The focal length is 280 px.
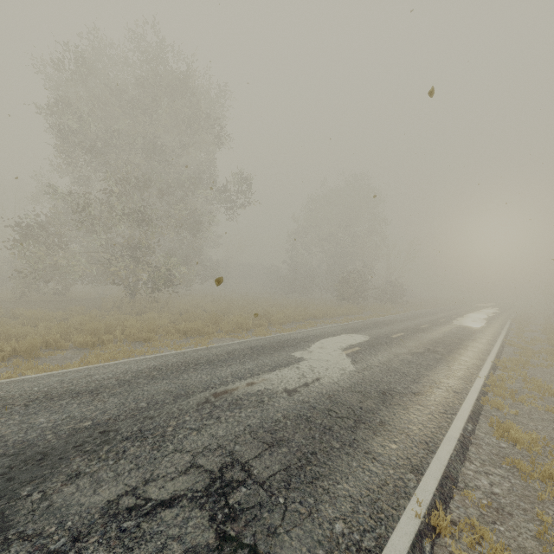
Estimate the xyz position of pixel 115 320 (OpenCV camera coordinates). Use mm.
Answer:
(-7832, 2121, 13438)

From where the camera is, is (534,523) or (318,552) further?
(534,523)

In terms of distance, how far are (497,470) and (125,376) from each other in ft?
23.2

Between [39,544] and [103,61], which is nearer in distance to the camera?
[39,544]

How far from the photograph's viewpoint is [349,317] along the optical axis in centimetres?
2133

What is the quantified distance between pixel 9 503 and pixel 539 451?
7.52m

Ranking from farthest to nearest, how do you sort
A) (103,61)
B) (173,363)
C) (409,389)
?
(103,61) → (173,363) → (409,389)

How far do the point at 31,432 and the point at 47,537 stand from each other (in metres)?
2.06

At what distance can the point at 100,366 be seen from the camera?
22.9 ft

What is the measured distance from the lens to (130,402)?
497cm

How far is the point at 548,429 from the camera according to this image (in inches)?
220

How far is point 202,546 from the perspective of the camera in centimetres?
251

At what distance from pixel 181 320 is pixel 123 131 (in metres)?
12.2

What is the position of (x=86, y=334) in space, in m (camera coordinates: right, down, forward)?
(-6.44, 1.94, 9.35)

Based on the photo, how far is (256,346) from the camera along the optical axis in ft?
31.9

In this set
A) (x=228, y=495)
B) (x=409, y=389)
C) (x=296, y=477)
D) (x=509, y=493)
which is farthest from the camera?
(x=409, y=389)

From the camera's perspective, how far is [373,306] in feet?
86.9

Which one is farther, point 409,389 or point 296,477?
point 409,389

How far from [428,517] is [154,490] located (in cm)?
308

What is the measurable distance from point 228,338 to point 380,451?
8260 mm

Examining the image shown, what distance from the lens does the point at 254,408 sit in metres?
5.08

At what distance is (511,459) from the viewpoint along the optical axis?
4375 mm

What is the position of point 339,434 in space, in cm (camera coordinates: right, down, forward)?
(102, 255, 449)
